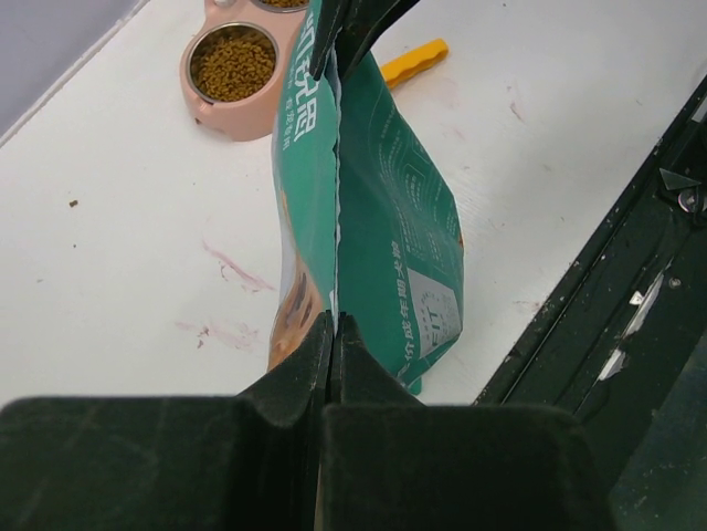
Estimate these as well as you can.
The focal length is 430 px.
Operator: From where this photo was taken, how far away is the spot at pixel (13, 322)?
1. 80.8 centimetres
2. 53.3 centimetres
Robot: 2. 53.3 centimetres
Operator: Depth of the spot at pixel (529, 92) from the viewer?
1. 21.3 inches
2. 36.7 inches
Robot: 1. 21.3 inches
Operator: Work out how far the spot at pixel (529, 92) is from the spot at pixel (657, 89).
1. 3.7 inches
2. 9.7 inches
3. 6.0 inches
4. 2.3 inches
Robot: 3. 6.0 inches
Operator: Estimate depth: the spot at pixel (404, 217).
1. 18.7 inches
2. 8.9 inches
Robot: 2. 8.9 inches
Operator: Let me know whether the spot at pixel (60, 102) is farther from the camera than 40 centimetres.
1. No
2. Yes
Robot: 2. Yes
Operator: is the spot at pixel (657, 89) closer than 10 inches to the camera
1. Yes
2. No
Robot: 2. No
